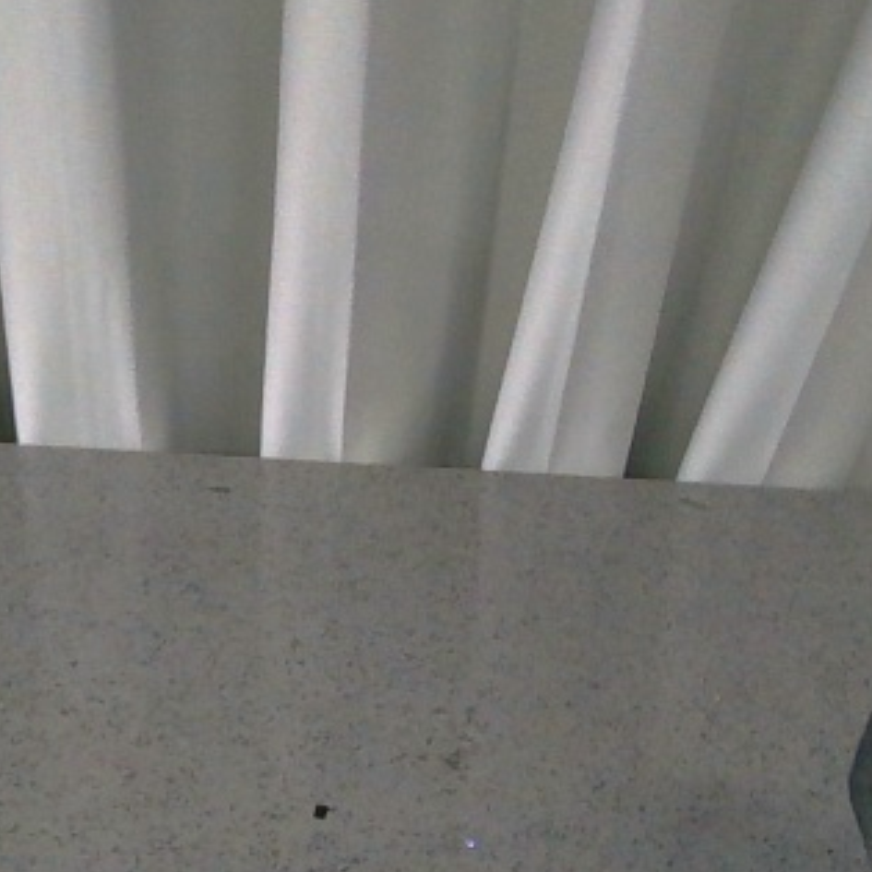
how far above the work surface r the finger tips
10.3 inches
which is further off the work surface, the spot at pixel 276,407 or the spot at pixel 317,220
the spot at pixel 317,220
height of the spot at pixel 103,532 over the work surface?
0.0 inches
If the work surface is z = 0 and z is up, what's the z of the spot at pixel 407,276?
4.5 inches
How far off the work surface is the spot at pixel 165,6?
9.8 inches
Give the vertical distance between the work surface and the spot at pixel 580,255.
5.6 inches
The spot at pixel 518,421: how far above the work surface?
1.4 inches
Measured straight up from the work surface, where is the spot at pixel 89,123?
7.7 inches
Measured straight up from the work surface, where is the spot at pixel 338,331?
3.5 inches
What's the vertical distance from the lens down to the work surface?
13.2 inches
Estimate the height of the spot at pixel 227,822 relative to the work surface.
0.0 inches
